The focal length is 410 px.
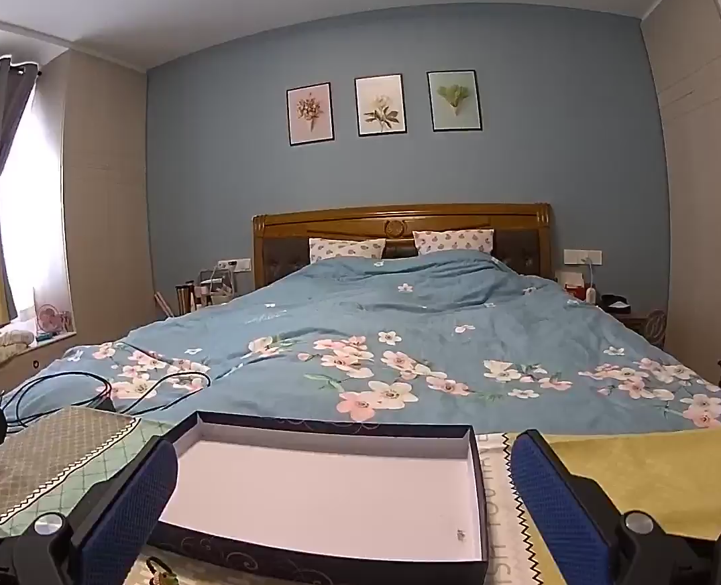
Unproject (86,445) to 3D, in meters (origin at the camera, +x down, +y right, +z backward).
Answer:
(0.175, -0.321, -0.380)

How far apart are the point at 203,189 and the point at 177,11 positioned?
50.45 inches

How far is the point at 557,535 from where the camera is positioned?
72mm

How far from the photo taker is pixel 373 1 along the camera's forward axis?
2.169 meters

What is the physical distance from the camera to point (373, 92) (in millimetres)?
2348

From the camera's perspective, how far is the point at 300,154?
8.216 feet

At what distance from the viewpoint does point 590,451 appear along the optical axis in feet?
1.103

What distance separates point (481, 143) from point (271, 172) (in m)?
1.322

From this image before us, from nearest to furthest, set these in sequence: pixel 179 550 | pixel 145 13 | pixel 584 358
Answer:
pixel 179 550, pixel 584 358, pixel 145 13

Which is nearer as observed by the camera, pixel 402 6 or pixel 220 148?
pixel 402 6

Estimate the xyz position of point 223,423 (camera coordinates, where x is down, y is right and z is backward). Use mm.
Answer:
(142, -151, -418)

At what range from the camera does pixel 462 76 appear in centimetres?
221.7

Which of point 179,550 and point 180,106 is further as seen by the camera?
point 180,106

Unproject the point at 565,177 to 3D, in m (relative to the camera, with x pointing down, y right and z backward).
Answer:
(-0.697, 1.214, -2.175)

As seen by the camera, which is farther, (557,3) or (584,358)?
(557,3)

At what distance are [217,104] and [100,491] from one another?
9.913 ft

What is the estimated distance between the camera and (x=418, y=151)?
7.701ft

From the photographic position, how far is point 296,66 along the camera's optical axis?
2428 millimetres

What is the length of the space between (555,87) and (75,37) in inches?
119.34

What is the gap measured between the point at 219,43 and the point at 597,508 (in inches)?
128.49

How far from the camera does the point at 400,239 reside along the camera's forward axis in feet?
7.614

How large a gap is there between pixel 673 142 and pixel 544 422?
2.347 metres

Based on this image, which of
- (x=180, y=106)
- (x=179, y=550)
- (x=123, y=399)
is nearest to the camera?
(x=179, y=550)
